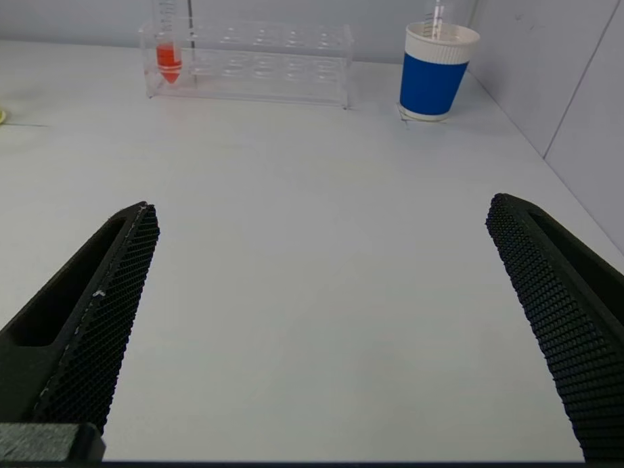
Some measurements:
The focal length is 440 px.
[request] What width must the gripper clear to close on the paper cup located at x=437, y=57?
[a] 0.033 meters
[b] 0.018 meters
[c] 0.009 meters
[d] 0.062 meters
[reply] d
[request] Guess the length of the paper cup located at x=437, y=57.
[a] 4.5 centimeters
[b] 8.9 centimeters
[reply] b
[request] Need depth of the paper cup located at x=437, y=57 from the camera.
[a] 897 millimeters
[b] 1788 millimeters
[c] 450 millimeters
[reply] c
